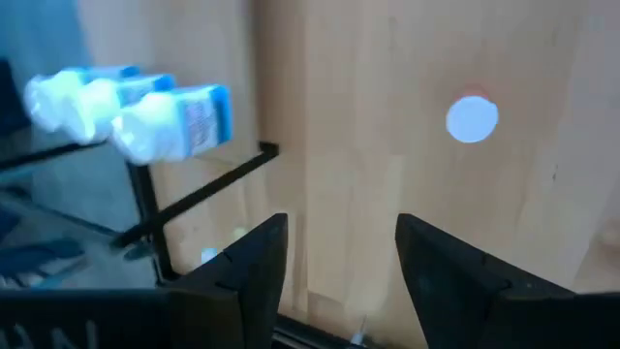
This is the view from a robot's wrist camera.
### What distance is the small pink bottle at pixel (x=472, y=119) from the robot's fingertips? Reply in plain English.
11.8cm in a straight line.

